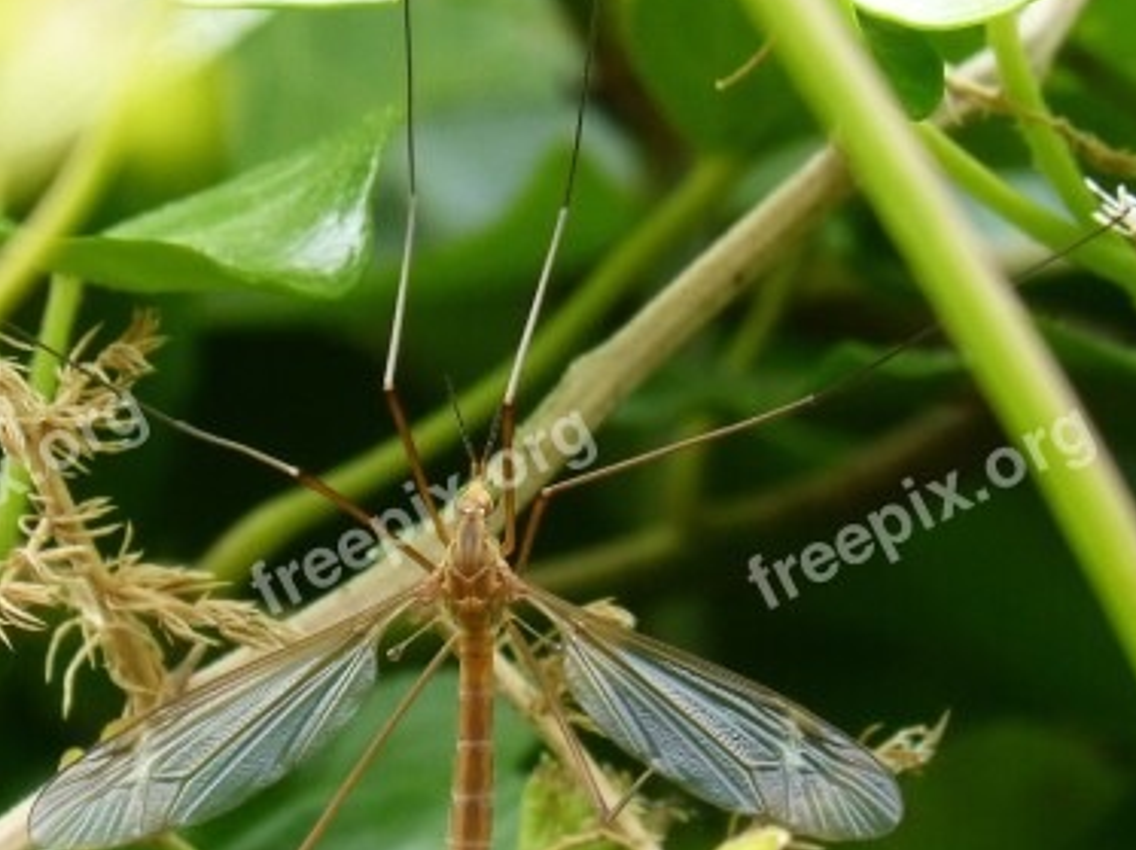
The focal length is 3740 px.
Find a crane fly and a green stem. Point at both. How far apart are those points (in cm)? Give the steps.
Crane fly: at (470, 619), depth ≈ 17.5 cm
Green stem: at (485, 388), depth ≈ 19.9 cm
Gap in the image plane ≈ 1.2 cm
Depth gap = 19.9 - 17.5 = 2.4 cm
Distance = √(gap in the image plane² + depth gap²) = √(1.2² + 2.4²) = 2.7 cm
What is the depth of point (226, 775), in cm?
16.6
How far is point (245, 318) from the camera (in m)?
0.223
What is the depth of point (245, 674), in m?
0.166
